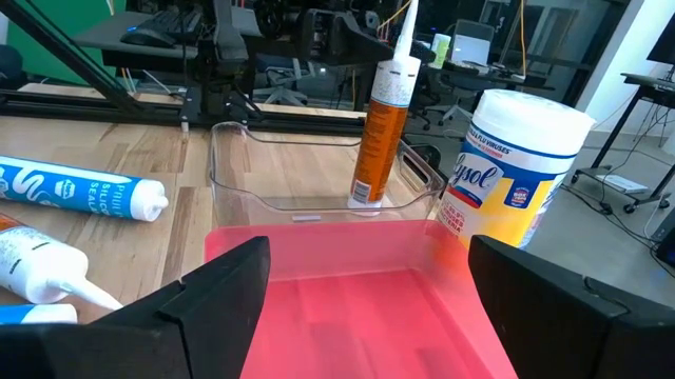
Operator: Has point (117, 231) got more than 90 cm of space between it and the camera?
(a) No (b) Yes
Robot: a
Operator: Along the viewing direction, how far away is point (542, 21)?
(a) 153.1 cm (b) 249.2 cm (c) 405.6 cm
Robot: c
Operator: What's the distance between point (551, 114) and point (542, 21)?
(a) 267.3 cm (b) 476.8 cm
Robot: b
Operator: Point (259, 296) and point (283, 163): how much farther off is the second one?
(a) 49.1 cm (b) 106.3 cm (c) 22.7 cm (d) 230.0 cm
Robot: a
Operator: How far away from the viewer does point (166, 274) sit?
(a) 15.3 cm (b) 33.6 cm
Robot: b
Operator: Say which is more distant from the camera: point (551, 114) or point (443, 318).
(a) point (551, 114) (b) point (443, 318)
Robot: b
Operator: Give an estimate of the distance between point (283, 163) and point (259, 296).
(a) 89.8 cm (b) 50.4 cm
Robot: b
